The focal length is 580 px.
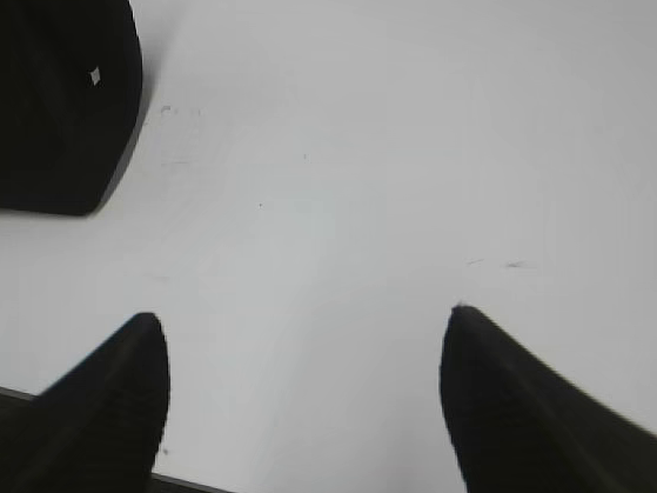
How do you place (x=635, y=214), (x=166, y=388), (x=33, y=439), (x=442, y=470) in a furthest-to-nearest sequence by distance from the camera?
(x=635, y=214), (x=442, y=470), (x=166, y=388), (x=33, y=439)

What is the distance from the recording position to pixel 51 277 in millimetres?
322

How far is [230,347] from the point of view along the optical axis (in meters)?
0.307

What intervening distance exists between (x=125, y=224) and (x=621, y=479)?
320 mm

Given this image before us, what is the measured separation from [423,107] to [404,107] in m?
0.013

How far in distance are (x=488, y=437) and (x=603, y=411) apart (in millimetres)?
21

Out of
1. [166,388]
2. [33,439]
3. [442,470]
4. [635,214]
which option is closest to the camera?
[33,439]

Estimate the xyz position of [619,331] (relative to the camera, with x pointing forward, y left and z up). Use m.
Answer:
(0.327, -0.161, -0.047)

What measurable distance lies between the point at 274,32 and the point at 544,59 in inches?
8.11

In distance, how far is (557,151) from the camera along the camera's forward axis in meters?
0.394

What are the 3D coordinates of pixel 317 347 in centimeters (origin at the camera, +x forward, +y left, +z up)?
(31.0, 0.6, -5.4)

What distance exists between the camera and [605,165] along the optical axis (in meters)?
0.390

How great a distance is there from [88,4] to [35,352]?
7.58 inches

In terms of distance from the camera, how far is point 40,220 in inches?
13.40

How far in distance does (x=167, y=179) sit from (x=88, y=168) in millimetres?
46

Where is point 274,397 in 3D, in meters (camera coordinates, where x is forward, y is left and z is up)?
(0.295, 0.028, -0.077)

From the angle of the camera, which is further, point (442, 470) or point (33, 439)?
point (442, 470)

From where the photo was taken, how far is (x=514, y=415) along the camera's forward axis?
0.088 m

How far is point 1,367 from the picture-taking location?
0.294 m

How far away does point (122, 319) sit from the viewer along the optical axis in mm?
312

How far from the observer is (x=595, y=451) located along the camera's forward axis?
72 millimetres

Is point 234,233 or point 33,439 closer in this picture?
point 33,439
